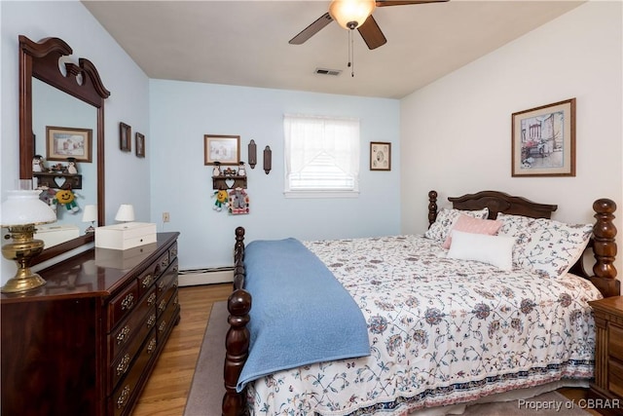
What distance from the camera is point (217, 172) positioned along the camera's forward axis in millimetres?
3646

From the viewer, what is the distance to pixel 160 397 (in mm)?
1781

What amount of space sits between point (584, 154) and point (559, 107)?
0.43m

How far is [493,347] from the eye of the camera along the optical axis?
1.57 meters

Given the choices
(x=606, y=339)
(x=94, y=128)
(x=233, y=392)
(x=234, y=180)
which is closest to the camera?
(x=233, y=392)

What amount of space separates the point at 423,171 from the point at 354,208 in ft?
3.54

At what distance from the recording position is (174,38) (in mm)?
2549

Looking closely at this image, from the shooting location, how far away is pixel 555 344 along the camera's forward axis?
5.55 ft

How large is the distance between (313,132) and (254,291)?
2815mm

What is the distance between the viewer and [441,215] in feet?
10.4

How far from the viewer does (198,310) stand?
9.89 feet

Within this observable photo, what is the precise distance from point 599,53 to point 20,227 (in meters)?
3.62

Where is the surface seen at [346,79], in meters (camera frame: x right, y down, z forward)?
(0.43, -1.58, 3.53)

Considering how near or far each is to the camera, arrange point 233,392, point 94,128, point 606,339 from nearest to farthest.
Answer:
point 233,392 → point 606,339 → point 94,128

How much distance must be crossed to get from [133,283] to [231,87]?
9.49ft

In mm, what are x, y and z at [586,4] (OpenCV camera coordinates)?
(2019, -1494, 2102)

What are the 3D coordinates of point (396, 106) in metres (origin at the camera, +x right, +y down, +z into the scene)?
(1.30, -1.54, 4.36)

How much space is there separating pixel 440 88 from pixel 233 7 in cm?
260

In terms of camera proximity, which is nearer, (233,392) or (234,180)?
(233,392)

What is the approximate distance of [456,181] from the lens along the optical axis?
132 inches

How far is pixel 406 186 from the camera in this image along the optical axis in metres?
4.27

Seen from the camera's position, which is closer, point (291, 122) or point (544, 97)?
point (544, 97)

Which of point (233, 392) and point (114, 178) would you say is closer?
point (233, 392)
